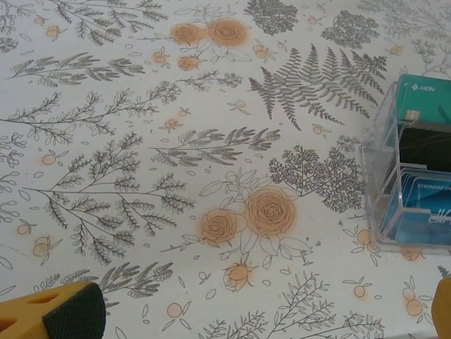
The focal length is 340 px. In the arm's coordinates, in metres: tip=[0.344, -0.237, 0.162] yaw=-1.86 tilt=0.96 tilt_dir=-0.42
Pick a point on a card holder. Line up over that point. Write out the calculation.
Card holder: at (431, 228)
Going straight down, the gripper lands at: (228, 334)
Offset right in the image ≈ 0.147 m
Offset up in the image ≈ 0.069 m
Image right, in the arm's axes = (cos(yaw), sin(yaw)) = (cos(-1.86), sin(-1.86)) = (-0.285, -0.958)
Image up, in the arm's axes = (-sin(yaw), cos(yaw)) = (0.958, -0.285)
Move = offset right · image right + offset up · image up = 0.147 · (-0.285, -0.958) + 0.069 · (0.958, -0.285) = (0.024, -0.160) m
Target = tip + move = (0.344, -0.237) + (0.024, -0.160) = (0.368, -0.397) m
Length of the move = √(0.024² + (-0.160)²) = 0.162 m
Already lined up (within 0.02 m)? 0.162 ≥ 0.02, so no
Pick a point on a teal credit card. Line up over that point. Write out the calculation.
Teal credit card: at (427, 99)
Going straight down, the gripper lands at: (228, 334)
Offset right in the image ≈ 0.144 m
Offset up in the image ≈ 0.161 m
Image right, in the arm's axes = (cos(yaw), sin(yaw)) = (cos(-1.86), sin(-1.86)) = (-0.285, -0.958)
Image up, in the arm's axes = (-sin(yaw), cos(yaw)) = (0.958, -0.285)
Move = offset right · image right + offset up · image up = 0.144 · (-0.285, -0.958) + 0.161 · (0.958, -0.285) = (0.113, -0.184) m
Target = tip + move = (0.344, -0.237) + (0.113, -0.184) = (0.457, -0.421) m
Length of the move = √(0.113² + (-0.184)²) = 0.216 m
Already lined up (within 0.02 m)? 0.216 ≥ 0.02, so no
